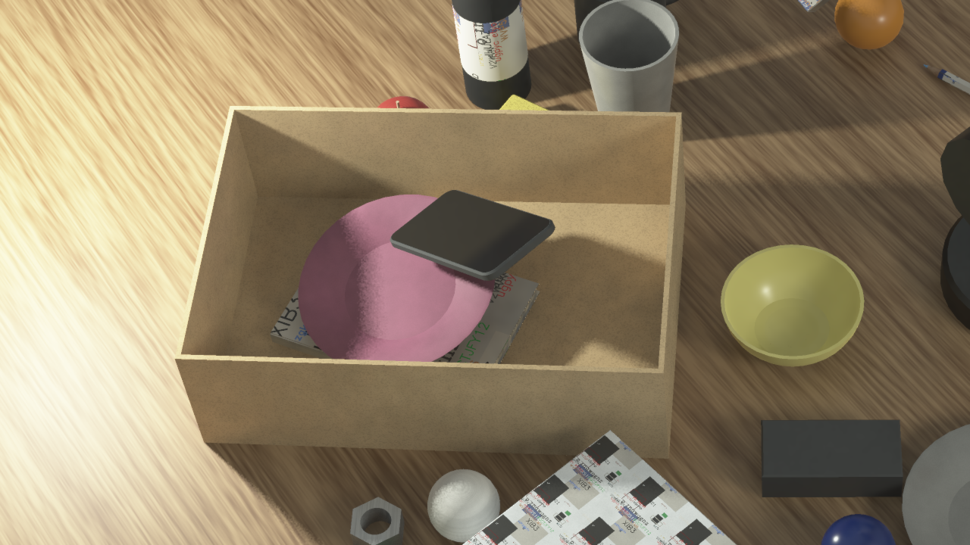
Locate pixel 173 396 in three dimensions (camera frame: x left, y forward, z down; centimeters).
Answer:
(25.9, 196.6, 10.3)

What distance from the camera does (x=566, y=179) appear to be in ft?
6.63

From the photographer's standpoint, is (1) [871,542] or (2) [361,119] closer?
(1) [871,542]

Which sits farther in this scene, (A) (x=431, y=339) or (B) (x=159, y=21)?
(B) (x=159, y=21)

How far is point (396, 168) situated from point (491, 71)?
128 millimetres

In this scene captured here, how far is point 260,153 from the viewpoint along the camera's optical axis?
6.675 feet

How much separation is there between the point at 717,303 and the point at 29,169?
25.06 inches

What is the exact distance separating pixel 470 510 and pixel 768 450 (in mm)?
237

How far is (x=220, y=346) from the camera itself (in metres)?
1.97

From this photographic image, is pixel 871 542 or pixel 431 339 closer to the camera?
pixel 871 542

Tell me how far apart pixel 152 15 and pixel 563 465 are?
64.7 centimetres

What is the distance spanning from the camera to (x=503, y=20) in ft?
6.67

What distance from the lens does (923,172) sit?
203.2 cm

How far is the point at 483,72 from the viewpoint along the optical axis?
81.96 inches

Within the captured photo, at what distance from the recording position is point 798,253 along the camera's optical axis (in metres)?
1.95

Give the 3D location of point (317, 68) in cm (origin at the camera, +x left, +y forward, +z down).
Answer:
(15.4, 217.3, -18.8)

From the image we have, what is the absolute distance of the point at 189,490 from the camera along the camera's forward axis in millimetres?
1908
